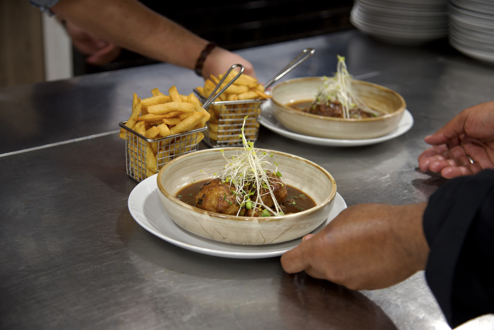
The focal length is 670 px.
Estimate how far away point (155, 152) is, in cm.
92.3
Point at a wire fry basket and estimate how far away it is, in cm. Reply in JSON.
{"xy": [163, 147], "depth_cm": 92.6}
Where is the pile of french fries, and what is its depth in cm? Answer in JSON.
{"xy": [162, 126], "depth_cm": 90.0}
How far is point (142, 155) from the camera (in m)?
0.92
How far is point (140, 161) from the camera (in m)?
0.94
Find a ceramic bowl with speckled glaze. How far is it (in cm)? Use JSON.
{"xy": [246, 225], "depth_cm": 74.8}
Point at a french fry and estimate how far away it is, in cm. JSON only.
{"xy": [171, 107], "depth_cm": 90.7}
